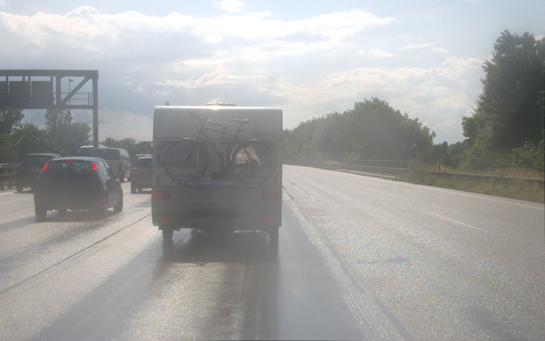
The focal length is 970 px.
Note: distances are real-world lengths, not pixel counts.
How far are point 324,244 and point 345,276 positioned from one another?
14.8ft

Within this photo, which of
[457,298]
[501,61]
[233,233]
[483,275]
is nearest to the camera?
[457,298]

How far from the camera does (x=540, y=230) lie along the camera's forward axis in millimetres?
20953

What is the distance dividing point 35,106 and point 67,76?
3.37 meters

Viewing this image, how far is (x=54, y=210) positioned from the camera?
23140mm

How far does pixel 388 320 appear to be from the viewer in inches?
357

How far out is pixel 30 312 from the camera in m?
9.38

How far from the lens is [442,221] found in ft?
75.1

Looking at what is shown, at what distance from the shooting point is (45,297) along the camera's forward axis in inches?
407

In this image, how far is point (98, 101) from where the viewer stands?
74.0m

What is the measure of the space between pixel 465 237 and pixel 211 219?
219 inches

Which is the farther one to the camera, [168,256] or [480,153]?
[480,153]

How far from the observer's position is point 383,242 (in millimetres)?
17390

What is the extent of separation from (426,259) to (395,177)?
59473 mm

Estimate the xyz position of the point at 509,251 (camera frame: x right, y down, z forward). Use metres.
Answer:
(3.90, 1.37, 15.85)

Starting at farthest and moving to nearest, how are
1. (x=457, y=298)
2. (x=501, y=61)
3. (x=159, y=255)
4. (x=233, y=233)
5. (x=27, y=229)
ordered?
(x=501, y=61) > (x=27, y=229) > (x=233, y=233) > (x=159, y=255) > (x=457, y=298)

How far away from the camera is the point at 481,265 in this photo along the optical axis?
13.7m

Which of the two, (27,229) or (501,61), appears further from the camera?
(501,61)

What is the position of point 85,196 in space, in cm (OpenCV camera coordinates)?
(-431, 67, 2261)

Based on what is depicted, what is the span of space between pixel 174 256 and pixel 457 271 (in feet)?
16.2

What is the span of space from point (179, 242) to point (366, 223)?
6784 millimetres

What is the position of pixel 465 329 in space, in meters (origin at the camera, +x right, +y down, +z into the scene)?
(1.73, 1.43, 8.64)

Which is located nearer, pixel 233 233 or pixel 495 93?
pixel 233 233
